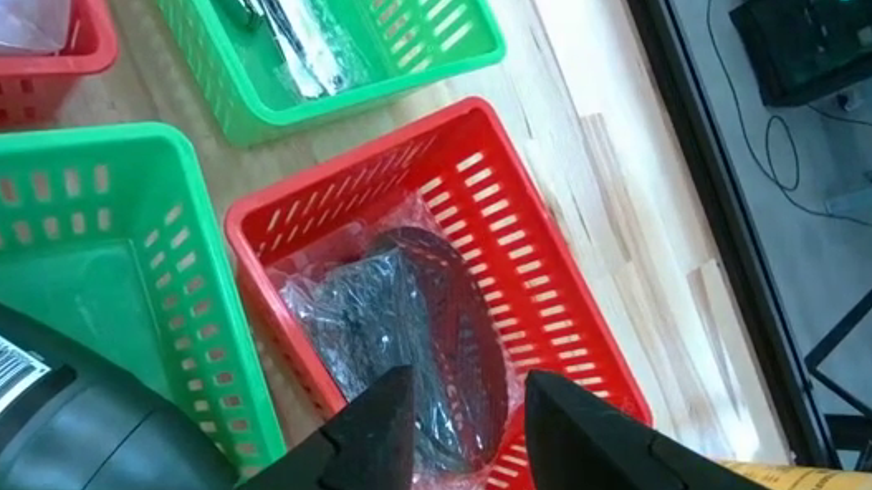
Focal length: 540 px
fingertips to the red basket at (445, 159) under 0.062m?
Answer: no
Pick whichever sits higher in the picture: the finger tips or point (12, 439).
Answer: the finger tips
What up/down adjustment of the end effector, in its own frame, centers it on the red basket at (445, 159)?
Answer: 0.031m up
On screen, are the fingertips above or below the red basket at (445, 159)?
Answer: below
